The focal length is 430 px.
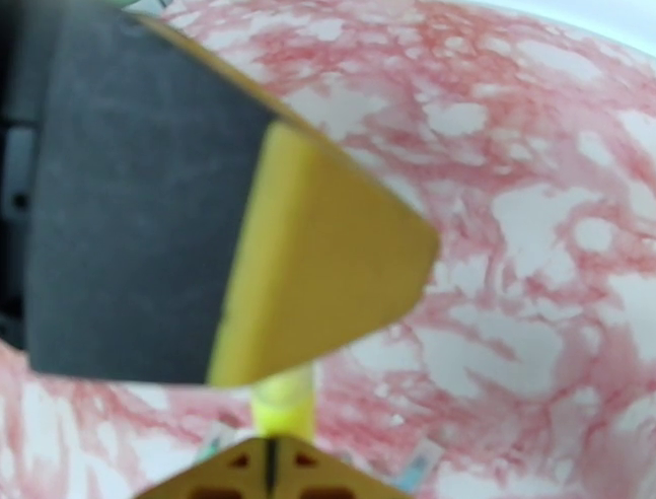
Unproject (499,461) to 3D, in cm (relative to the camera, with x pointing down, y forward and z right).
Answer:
(11.1, 18.8, 9.5)

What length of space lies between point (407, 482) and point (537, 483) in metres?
0.07

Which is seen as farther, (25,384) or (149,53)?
(25,384)

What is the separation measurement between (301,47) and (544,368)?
14.03 inches

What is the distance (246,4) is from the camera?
18.50 inches

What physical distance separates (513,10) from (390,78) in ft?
0.56

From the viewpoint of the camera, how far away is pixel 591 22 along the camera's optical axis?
0.32 m

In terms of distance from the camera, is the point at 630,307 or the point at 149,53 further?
the point at 630,307

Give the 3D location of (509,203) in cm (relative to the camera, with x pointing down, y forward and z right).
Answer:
(-3.0, 25.6, 11.9)

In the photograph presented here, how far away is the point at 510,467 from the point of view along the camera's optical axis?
0.18 m

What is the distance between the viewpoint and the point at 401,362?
22.9 cm

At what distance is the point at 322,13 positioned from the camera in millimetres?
411

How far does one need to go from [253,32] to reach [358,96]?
0.606ft

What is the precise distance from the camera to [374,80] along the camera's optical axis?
338mm

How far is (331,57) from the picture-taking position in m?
0.37

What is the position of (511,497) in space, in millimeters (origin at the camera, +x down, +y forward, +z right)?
(129, 177, 102)

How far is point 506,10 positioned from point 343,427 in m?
0.40

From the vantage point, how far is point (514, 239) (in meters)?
0.24

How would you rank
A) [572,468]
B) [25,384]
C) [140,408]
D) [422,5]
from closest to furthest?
[572,468] < [140,408] < [25,384] < [422,5]

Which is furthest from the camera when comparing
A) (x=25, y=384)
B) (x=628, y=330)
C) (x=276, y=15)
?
(x=276, y=15)

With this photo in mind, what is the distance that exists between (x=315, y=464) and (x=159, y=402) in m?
0.22

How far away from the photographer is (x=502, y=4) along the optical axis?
36.7cm

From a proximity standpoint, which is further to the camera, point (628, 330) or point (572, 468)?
point (628, 330)
